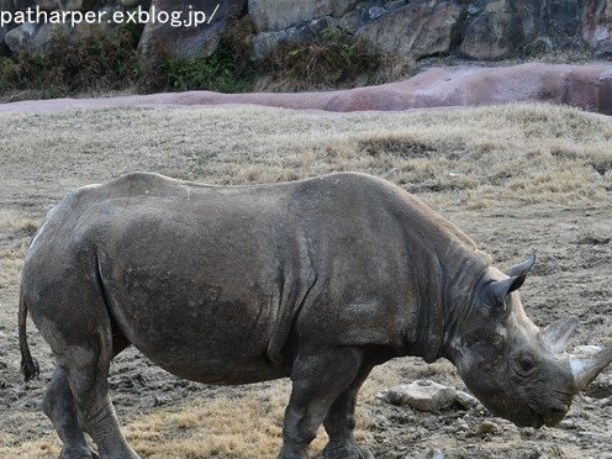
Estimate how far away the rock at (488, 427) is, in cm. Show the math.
Endpoints: (477, 428), (501, 430)
Actual span ≈ 15.0 cm
Apparent span = √((501 − 477)² + (430 − 428)²) = 24 px
Focal length ≈ 2740 px
Depth = focal length × actual span ÷ apparent span = 2740 × 15.0 ÷ 24 = 1712.5 cm
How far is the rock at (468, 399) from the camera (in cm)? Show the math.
Endpoints: (455, 392), (479, 405)
Actual span ≈ 18.5 cm
Apparent span = √((479 − 455)² + (405 − 392)²) = 27 px
Depth = focal length × actual span ÷ apparent span = 2740 × 18.5 ÷ 27 = 1877.4 cm
